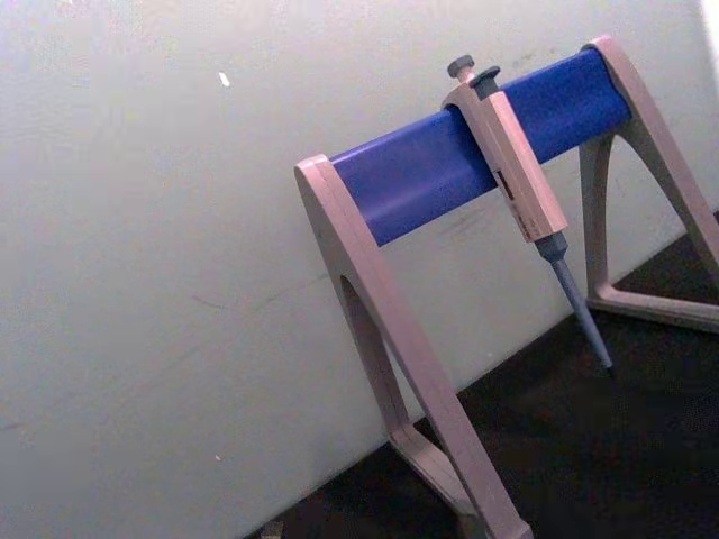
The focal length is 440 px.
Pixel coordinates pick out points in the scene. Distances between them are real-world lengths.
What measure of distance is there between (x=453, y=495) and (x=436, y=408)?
13.4cm

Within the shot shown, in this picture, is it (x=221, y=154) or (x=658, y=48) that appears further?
(x=658, y=48)

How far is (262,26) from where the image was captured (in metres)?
0.430

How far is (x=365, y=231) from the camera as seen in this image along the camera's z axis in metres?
0.291

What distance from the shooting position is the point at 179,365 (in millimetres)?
430

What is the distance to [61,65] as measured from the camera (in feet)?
1.227

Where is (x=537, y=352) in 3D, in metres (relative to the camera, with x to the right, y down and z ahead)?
(0.208, 0.105, 0.520)

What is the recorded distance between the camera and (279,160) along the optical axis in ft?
1.471

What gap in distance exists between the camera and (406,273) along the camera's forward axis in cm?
50.2

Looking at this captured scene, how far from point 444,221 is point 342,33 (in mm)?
231

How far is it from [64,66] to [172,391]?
1.006ft

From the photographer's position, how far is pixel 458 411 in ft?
0.955

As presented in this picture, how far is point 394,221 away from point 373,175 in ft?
0.116

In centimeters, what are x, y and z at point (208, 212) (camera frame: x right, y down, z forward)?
(-14.8, -4.8, 42.7)

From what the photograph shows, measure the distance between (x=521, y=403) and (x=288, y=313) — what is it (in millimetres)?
257

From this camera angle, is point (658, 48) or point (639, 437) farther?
point (658, 48)

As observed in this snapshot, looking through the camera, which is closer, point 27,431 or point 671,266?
point 27,431

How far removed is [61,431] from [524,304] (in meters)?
0.514

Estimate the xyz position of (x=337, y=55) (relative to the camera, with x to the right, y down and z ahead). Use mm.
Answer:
(-25, -216, 459)

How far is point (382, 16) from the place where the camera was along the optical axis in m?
0.472

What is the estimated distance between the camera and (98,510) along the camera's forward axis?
41.5 cm
